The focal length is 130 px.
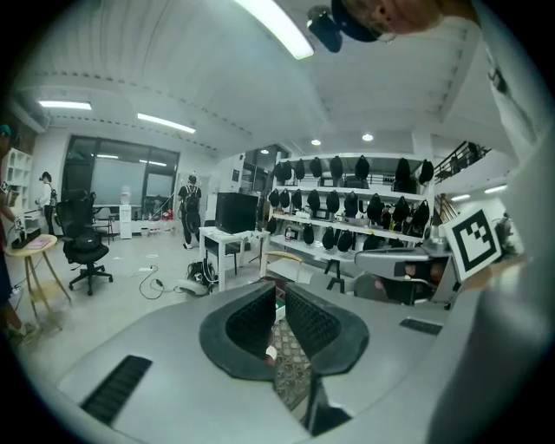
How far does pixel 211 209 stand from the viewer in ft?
12.484

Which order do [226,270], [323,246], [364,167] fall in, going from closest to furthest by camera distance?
[364,167] → [323,246] → [226,270]

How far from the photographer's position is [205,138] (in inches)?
117.78

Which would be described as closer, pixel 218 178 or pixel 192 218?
pixel 192 218

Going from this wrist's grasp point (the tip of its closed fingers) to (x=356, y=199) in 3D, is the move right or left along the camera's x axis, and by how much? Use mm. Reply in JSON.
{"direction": "right", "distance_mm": 788}

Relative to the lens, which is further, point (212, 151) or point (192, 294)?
point (212, 151)

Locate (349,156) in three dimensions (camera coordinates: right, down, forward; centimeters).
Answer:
(79.2, -73.5, 132.4)

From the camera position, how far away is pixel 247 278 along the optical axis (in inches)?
74.00

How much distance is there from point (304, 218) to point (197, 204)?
2234 millimetres

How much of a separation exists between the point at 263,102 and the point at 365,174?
1958 mm

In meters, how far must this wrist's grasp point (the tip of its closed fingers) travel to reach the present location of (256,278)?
2.033

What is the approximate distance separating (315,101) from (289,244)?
2.143 metres

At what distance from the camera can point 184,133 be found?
8.748ft

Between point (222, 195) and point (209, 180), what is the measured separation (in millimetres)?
2824

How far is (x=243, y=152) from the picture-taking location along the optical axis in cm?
346.2

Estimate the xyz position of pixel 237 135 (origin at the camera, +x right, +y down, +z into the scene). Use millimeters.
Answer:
(-1005, -1935, 2614)

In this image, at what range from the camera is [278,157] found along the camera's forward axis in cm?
188.9

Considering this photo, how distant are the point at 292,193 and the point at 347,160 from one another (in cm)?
84.3

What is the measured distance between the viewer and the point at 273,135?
2779 mm

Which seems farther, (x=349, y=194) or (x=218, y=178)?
(x=218, y=178)

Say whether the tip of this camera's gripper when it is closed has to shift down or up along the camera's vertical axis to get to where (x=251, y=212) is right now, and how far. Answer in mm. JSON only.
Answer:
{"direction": "up", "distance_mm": 156}

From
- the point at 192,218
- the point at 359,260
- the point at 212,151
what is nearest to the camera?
the point at 359,260

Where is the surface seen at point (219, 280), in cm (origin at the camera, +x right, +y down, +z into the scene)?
(-69.8, 69.0, 133.8)

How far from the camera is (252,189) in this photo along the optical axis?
570.4 cm

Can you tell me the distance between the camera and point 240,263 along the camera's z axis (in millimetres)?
2222

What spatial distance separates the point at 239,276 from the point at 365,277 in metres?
1.724

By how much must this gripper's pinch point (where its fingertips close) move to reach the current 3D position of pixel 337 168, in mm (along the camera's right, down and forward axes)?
(640, -644, 1267)
